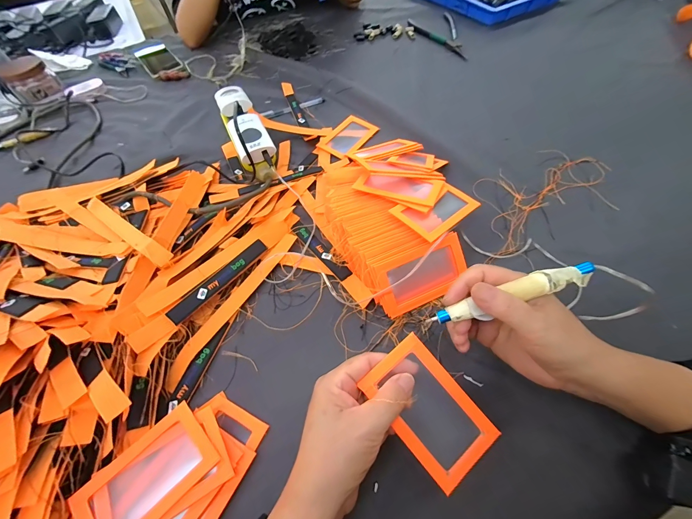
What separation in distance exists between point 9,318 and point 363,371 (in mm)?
346

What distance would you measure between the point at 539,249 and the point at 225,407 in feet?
1.29

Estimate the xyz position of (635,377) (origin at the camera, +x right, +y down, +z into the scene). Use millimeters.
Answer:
(216, 88, 222)

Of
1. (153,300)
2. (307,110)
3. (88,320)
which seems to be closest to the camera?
(88,320)

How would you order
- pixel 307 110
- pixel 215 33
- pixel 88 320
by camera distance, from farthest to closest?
pixel 215 33, pixel 307 110, pixel 88 320

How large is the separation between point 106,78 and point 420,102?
2.359ft

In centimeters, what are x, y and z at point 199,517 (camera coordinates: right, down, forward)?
(-12.0, 21.1, 24.3)

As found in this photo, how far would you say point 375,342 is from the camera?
1.047 feet

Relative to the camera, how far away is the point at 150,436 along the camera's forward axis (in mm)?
266

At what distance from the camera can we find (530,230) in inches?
15.25

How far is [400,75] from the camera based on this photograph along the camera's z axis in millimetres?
604

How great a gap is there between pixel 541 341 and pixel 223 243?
14.26 inches

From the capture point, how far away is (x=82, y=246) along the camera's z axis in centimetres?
39.3

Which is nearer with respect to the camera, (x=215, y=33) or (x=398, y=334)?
(x=398, y=334)

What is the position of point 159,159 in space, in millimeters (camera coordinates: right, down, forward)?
(-328, -176, 522)

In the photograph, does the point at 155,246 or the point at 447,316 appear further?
the point at 155,246

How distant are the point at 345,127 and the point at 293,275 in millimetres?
316

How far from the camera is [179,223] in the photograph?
0.39 m

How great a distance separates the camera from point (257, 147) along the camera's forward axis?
0.44 metres

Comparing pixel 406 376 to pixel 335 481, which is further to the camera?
pixel 406 376

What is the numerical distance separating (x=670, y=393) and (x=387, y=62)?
0.70m

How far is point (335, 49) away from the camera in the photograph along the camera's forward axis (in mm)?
718

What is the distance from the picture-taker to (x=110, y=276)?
343 mm
